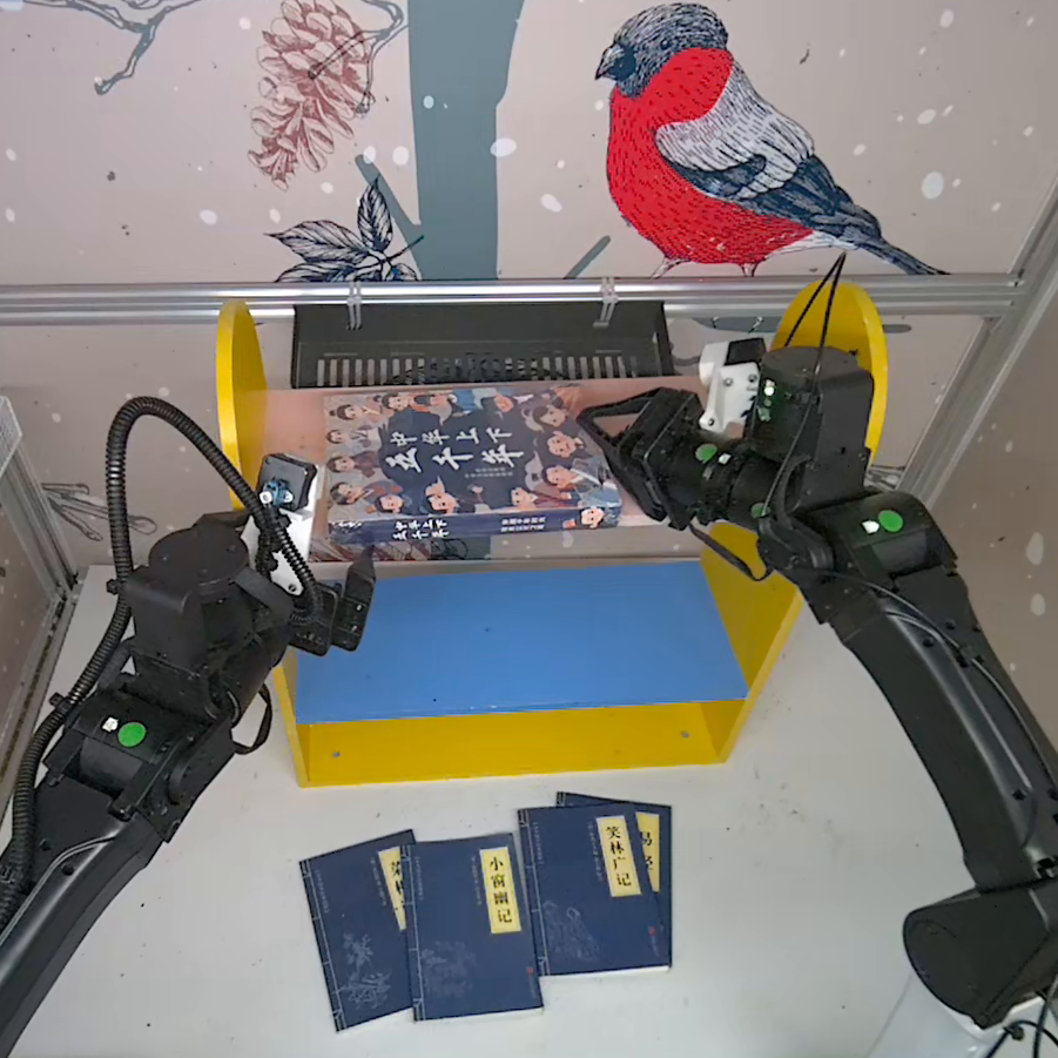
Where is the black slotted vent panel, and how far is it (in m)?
(337, 346), 0.949 m
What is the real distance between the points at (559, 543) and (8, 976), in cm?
97.4
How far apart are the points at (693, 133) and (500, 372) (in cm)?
32.7
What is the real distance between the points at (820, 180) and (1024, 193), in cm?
20.9
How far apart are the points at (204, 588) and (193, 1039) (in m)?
0.559
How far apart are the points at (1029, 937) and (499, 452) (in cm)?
48.7
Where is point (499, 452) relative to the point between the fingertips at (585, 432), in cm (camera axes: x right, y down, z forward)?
-7.2, 1.7, 0.0
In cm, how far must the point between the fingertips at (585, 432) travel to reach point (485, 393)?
10.6
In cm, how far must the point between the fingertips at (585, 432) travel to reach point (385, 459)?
17.0
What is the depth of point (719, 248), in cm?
93.6
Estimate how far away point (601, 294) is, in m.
0.926
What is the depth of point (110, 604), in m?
1.226
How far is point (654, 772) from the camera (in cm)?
102.4
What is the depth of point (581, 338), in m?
0.946
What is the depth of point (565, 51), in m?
0.800
